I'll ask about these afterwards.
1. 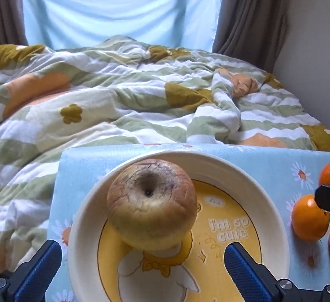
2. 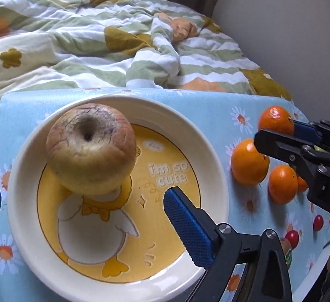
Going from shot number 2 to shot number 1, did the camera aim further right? No
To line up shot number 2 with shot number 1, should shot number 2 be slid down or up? Down
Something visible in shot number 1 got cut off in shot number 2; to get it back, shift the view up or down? Up
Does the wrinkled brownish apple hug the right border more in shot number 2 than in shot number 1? No
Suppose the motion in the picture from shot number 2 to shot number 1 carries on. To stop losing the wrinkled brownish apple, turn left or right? Right
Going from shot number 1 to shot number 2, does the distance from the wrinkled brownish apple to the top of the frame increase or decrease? Decrease
